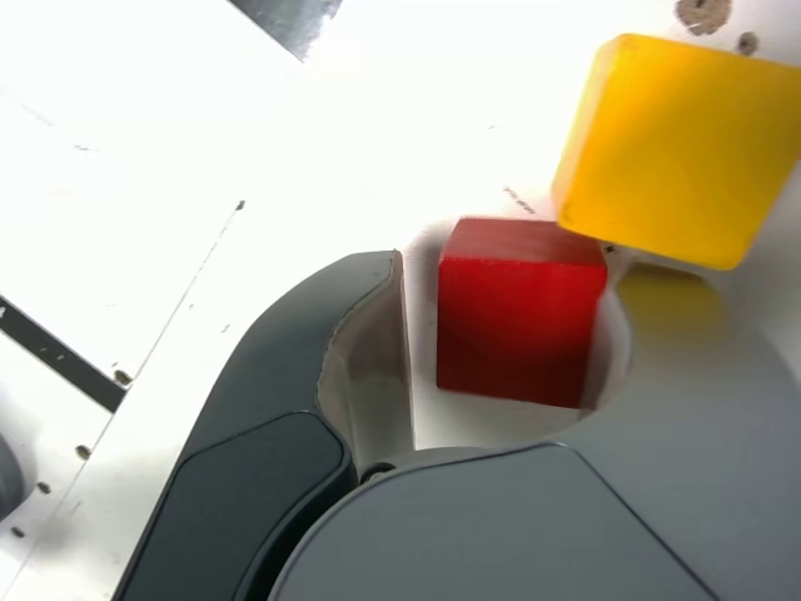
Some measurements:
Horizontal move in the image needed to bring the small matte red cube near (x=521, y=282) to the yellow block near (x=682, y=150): right.
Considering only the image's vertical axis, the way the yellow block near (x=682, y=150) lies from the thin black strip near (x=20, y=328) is up.
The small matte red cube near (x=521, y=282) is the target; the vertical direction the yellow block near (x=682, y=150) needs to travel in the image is down.
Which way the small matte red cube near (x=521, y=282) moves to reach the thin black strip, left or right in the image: left.
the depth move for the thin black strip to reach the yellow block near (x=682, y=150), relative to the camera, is closer
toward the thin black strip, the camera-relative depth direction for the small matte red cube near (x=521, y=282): farther
